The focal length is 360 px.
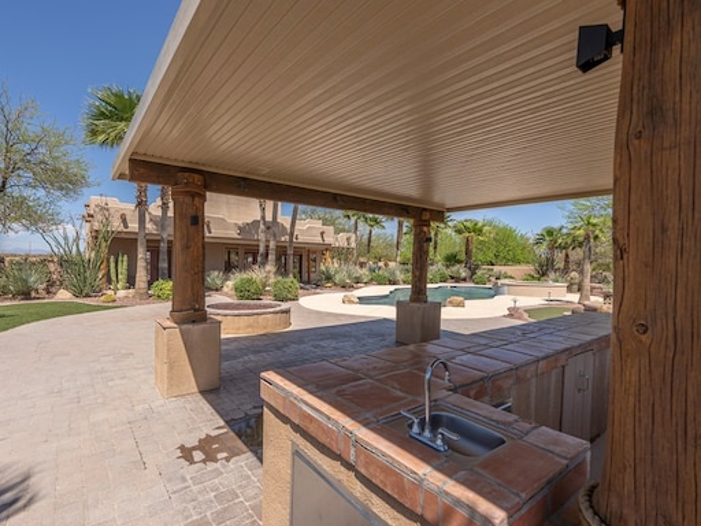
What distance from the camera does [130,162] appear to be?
4.28 metres

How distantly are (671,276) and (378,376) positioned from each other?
5.64 ft

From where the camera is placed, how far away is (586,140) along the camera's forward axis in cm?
384

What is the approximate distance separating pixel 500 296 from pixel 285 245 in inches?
475

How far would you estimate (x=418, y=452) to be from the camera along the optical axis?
1.38m

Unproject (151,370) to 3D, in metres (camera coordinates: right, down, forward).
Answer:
(-3.18, 1.71, 5.59)

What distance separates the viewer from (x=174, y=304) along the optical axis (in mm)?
4691

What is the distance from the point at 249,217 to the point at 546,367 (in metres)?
20.2

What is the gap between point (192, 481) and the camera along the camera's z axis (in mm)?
2914

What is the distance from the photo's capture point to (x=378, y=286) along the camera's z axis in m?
20.9

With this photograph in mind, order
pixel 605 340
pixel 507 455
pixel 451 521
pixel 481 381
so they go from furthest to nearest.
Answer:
1. pixel 605 340
2. pixel 481 381
3. pixel 507 455
4. pixel 451 521

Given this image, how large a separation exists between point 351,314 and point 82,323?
737cm

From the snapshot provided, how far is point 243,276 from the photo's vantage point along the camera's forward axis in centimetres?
1510

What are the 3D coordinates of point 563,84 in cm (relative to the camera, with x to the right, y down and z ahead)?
(155, -131, 274)

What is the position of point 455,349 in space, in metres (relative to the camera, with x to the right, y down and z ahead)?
(0.86, 0.73, 3.02)

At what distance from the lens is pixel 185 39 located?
82.5 inches

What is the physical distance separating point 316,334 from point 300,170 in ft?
15.1

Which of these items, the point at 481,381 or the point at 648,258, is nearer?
the point at 648,258

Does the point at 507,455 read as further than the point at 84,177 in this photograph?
No

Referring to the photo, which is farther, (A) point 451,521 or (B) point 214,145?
(B) point 214,145

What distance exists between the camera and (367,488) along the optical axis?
1459mm

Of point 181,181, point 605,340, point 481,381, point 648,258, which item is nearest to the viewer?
point 648,258

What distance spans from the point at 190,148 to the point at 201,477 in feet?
11.0
